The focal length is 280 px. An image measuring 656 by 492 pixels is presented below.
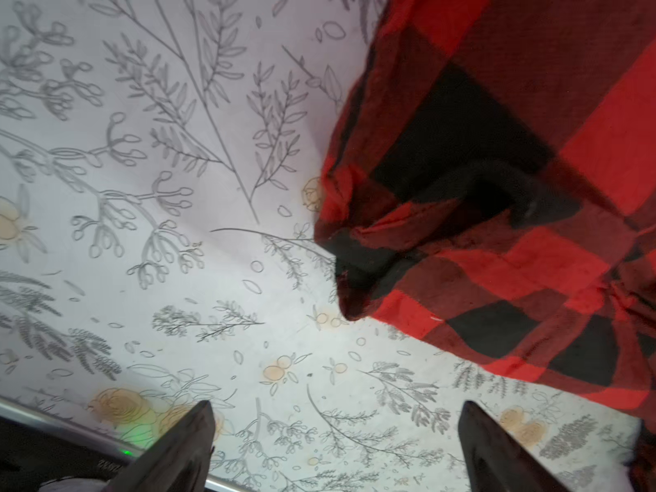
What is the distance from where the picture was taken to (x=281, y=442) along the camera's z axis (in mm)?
192

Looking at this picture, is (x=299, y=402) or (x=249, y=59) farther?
(x=299, y=402)

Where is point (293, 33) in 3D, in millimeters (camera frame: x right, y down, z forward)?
(-13, -74, 107)

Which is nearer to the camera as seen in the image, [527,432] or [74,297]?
[74,297]

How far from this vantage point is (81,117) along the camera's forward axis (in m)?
0.11

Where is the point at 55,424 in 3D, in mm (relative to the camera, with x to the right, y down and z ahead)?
(-152, 94, 156)

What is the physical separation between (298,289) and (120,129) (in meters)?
0.10

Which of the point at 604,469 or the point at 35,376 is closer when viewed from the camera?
the point at 35,376

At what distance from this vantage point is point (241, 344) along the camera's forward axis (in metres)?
0.16

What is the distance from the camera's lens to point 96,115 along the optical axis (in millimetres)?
108

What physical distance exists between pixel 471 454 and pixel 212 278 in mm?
125

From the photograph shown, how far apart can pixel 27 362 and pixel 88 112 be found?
121 mm

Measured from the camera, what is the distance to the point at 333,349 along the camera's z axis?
16.8 centimetres

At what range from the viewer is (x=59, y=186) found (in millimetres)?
115

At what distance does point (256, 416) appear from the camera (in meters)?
0.18

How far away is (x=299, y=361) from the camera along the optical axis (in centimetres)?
16.7

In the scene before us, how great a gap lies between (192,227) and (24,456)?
15.7cm

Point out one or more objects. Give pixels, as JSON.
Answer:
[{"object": "cloth", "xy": [552, 213]}]
